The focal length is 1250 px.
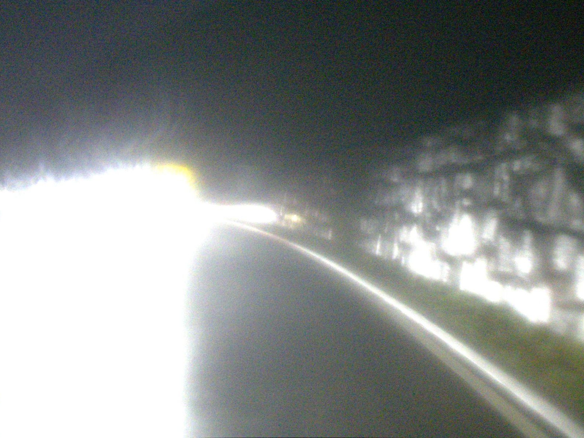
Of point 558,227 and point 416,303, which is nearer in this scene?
point 558,227

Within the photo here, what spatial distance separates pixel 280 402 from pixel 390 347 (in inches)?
141

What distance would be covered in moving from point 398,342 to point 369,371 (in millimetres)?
2147

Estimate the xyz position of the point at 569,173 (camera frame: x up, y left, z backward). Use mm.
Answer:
(477, -2904, -13062)

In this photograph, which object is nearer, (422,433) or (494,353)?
(422,433)

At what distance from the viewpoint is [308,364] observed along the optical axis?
11.6 metres

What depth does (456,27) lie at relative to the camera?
1634 inches

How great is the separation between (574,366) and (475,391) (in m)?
0.94

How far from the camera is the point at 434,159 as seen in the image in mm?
23320

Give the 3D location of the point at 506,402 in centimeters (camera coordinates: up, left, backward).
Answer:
(-136, -160, -932)

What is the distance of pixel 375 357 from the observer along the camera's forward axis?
11924mm

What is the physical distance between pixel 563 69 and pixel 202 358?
19.0 meters

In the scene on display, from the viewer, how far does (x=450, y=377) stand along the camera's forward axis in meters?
10.5

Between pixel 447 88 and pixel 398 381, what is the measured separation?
108 feet

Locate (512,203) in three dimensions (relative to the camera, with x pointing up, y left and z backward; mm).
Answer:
(207, -2915, -16512)

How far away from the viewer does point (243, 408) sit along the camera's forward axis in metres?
8.91

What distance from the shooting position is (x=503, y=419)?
866cm

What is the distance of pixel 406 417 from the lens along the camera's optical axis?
8.69 meters

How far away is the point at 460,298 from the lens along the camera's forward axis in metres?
16.4

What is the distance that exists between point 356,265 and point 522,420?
55.6 feet

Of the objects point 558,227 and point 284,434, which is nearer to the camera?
point 284,434

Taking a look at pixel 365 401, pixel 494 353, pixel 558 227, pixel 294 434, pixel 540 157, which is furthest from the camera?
pixel 540 157

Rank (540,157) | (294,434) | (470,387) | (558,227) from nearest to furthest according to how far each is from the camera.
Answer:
1. (294,434)
2. (470,387)
3. (558,227)
4. (540,157)
